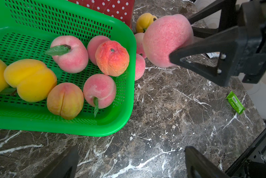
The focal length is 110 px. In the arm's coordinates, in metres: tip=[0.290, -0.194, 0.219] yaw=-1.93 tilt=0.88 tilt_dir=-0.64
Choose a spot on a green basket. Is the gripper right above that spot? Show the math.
Green basket: at (127, 91)
Where the gripper would land: (104, 139)
Gap right in the image ≈ 0.033 m
Gap up in the image ≈ 0.092 m
Image right, in the arm's axes = (cos(yaw), sin(yaw)) = (cos(-1.93), sin(-1.93)) = (-0.352, -0.936)
Image up, in the arm's axes = (-sin(yaw), cos(yaw)) = (0.936, -0.352)
Move = gap right × image right + gap up × image up = 0.033 × (-0.352, -0.936) + 0.092 × (0.936, -0.352) = (0.074, -0.063) m
Goal = tip + move = (0.290, -0.194) + (0.074, -0.063) = (0.364, -0.257) m
Distance to move = √(0.074² + (-0.063)²) = 0.097 m
Lined up (within 0.02 m)? 0.097 ≥ 0.02, so no
